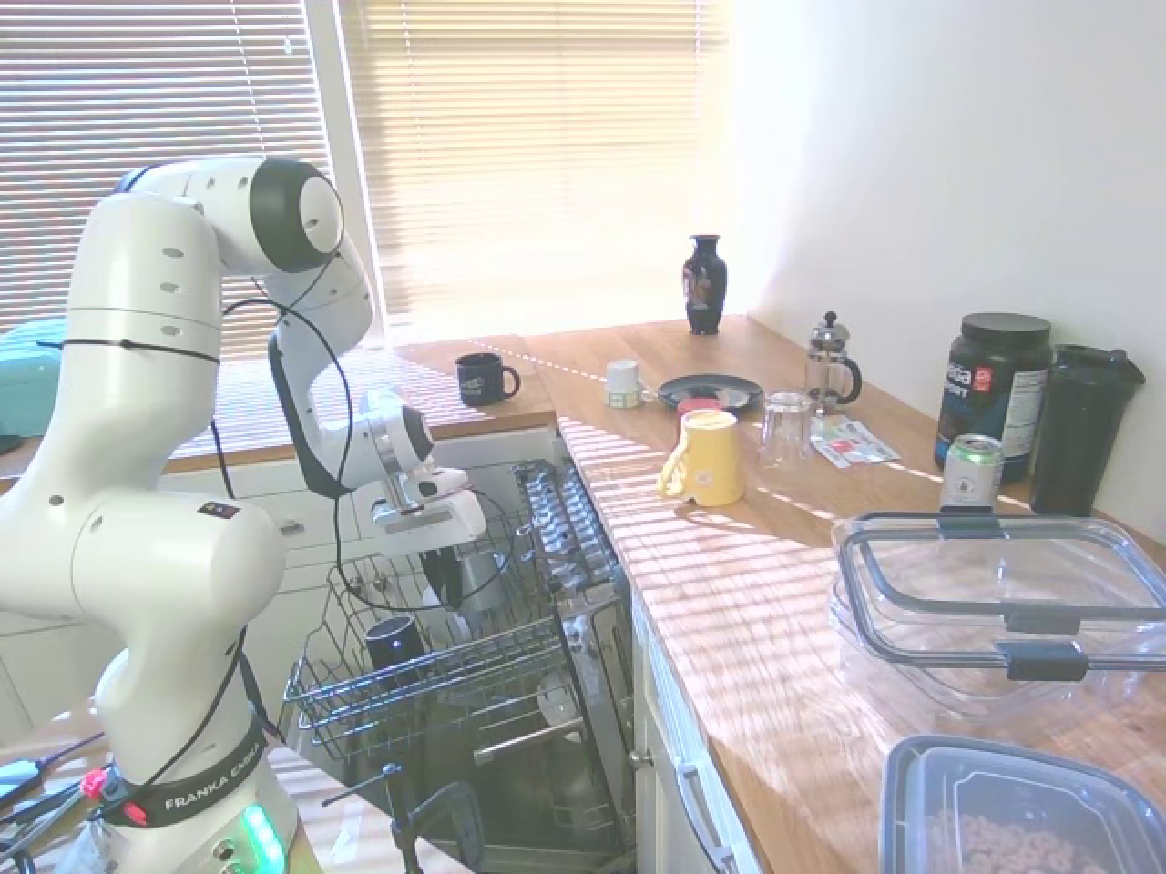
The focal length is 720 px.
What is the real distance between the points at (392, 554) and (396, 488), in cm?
13.1
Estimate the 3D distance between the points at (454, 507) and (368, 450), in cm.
15.2
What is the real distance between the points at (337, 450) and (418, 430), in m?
0.107
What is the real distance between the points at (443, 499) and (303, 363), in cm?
29.5
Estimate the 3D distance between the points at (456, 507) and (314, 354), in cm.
31.2
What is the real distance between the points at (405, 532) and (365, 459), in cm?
18.6
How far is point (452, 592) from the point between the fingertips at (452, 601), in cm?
2.2
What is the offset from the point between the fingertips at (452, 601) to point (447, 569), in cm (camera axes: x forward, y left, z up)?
-2.0, 0.5, 5.5
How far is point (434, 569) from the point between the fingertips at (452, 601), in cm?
6.0
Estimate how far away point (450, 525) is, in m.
1.052
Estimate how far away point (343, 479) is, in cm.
95.7
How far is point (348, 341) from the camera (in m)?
0.833
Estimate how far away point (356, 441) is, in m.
0.954
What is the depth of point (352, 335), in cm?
83.0
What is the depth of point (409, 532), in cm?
109.6
